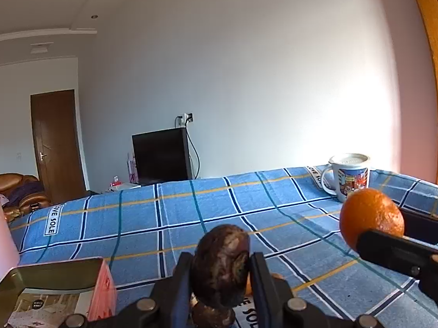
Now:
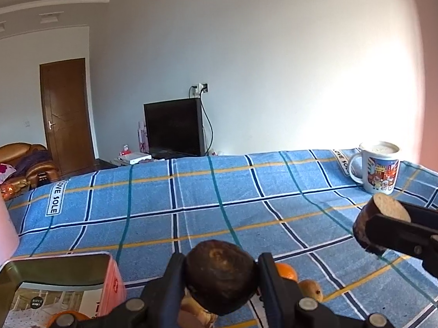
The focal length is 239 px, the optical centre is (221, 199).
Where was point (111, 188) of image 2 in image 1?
[103, 211]
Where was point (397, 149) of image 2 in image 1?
[365, 158]
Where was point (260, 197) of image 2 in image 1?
[238, 213]
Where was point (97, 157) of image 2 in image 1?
[88, 189]
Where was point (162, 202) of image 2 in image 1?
[148, 222]
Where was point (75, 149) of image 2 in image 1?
[66, 181]
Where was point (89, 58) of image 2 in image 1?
[78, 89]
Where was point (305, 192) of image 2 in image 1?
[280, 206]
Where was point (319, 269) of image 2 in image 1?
[287, 267]
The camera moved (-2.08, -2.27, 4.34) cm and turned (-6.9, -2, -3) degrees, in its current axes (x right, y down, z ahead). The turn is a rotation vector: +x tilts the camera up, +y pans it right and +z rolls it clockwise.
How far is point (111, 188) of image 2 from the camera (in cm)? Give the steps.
Match in image 1: (103, 211)
Lens distortion: too large to triangulate
Estimated depth ≈ 40.3 cm
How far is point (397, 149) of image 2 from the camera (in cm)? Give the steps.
Match in image 1: (365, 158)
Lens distortion: too large to triangulate
Estimated depth ≈ 39.4 cm
